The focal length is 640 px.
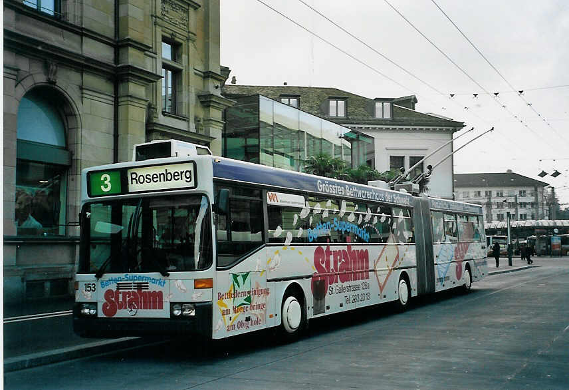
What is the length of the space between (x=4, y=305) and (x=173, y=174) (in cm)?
932

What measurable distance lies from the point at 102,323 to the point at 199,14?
18469 mm

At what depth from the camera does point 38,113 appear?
1881cm

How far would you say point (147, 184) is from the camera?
9602 millimetres

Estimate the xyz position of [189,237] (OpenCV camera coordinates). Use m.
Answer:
(-1.34, 0.61, 9.12)

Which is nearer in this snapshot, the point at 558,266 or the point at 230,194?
the point at 230,194

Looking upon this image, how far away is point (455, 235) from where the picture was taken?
823 inches

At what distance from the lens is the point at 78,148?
1952 centimetres

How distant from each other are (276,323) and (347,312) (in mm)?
6431

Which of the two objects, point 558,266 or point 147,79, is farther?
point 558,266

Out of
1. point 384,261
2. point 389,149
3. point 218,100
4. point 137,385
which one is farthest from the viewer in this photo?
point 389,149

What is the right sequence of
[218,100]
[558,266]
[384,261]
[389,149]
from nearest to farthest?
[384,261], [218,100], [558,266], [389,149]

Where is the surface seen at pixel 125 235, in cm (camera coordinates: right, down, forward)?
(-235, 60, 948)

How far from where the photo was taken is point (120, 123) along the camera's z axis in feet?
68.3

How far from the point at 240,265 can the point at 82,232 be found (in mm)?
2536

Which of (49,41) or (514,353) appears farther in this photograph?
(49,41)

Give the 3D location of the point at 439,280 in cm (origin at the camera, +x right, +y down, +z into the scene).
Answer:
(459, 253, 1908)

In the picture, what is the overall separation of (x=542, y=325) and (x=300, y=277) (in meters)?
4.95

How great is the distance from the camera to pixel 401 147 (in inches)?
2317

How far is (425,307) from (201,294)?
960cm

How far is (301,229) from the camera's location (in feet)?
38.8

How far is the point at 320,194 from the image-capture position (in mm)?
12695

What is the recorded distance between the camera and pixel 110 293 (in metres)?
9.52
